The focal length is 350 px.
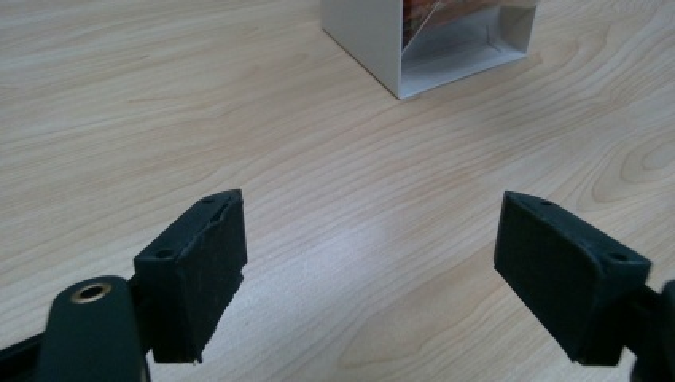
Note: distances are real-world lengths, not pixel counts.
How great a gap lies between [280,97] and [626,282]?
0.758 feet

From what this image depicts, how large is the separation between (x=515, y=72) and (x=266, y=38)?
21.5 cm

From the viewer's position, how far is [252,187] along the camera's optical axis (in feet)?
0.661

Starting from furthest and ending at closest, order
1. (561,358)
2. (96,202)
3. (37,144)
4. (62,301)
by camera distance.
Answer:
(37,144) > (96,202) > (561,358) > (62,301)

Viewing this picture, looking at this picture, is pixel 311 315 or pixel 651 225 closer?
pixel 311 315

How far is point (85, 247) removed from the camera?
0.571 ft

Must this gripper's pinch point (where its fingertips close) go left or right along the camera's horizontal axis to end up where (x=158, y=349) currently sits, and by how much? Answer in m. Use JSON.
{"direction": "left", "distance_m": 0.045}

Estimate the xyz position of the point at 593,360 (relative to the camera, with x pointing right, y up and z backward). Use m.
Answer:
(0.050, -0.033, -0.068)

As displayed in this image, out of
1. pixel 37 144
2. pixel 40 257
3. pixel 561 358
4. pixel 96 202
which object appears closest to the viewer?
pixel 561 358

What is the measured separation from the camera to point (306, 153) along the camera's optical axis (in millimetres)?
220

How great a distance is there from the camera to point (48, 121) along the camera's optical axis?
0.763ft

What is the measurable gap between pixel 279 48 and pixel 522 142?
208 mm

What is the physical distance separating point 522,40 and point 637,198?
0.163m

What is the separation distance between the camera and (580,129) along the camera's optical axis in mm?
241

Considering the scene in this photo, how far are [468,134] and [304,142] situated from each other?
111mm

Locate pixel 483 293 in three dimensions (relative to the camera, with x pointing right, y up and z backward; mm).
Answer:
(70, -49, -165)

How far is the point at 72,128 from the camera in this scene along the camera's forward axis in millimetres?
229

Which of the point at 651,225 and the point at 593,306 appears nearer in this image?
the point at 593,306

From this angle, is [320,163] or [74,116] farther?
[74,116]

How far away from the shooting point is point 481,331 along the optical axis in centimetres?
15.3

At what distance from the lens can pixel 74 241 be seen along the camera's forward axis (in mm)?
176

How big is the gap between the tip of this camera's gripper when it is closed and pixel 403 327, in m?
0.070

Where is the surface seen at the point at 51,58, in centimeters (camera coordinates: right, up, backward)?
(-23.4, 10.9, -28.1)

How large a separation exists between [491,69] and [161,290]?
11.79 inches

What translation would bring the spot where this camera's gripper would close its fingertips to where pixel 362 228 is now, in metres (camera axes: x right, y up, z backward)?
(0.003, -0.012, -0.072)

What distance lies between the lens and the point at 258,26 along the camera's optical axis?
0.323 meters

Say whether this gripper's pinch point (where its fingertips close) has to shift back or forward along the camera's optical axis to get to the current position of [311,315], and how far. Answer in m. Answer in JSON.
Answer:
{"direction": "forward", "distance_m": 0.043}
